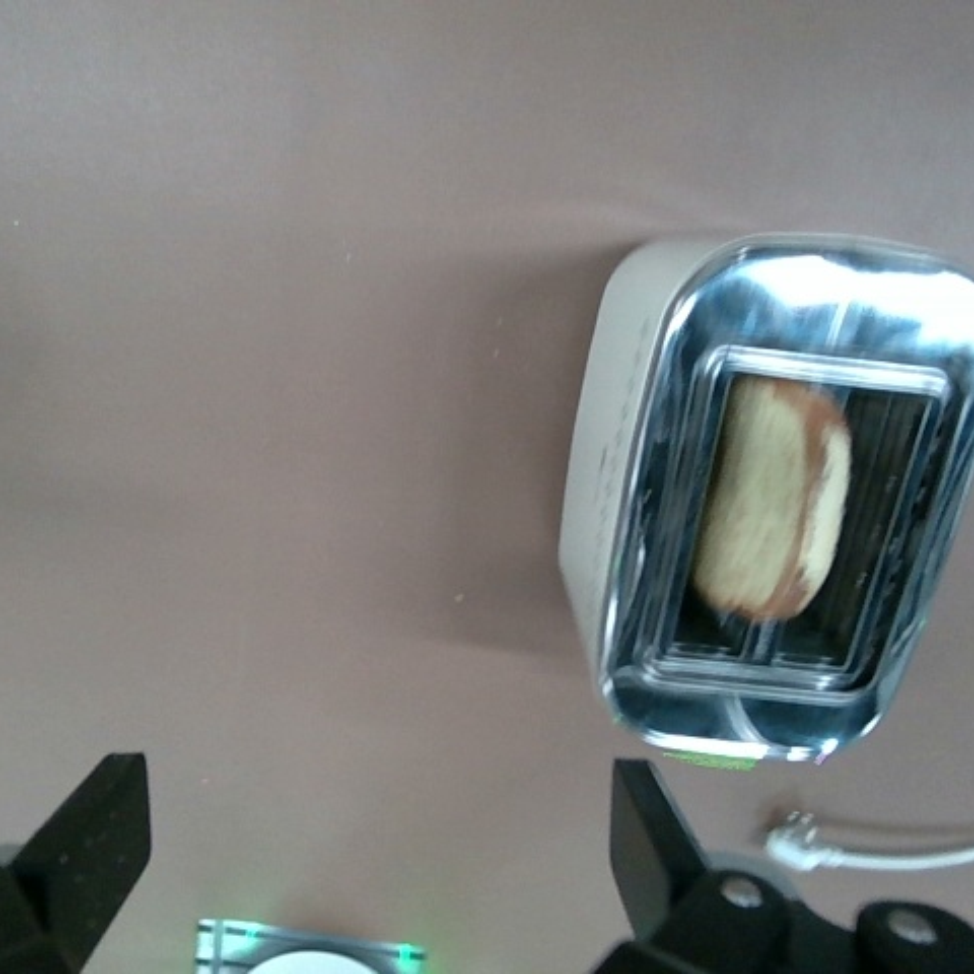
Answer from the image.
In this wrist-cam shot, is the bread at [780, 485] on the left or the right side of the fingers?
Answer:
Should be right.
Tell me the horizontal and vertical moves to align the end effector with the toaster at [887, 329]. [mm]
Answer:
Just 201 millimetres right and 108 millimetres up.
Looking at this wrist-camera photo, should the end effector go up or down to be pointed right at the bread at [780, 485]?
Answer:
Looks like up.
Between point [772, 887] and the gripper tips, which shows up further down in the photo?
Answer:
Point [772, 887] is further down in the photo.
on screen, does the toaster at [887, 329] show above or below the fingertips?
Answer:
The toaster at [887, 329] appears above the fingertips in the frame.
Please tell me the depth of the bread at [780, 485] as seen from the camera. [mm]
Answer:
Somewhere near 330 millimetres.
